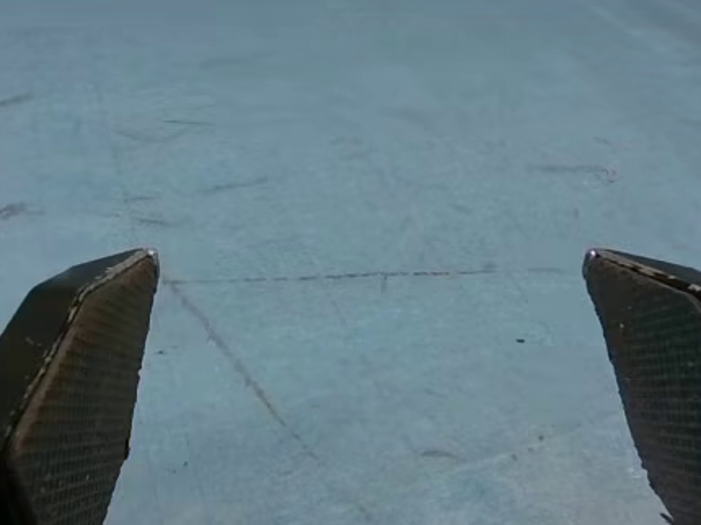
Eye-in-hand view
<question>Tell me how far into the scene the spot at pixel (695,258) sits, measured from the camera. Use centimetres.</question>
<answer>around 21.1 cm</answer>
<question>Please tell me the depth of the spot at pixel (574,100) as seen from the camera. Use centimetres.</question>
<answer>around 27.9 cm</answer>
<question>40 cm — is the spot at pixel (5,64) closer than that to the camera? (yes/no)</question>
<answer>yes</answer>
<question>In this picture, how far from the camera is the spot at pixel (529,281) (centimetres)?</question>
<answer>around 19.2 cm</answer>
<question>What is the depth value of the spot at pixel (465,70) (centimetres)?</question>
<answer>around 28.7 cm</answer>
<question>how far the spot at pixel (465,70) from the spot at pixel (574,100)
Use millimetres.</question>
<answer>around 49 mm</answer>
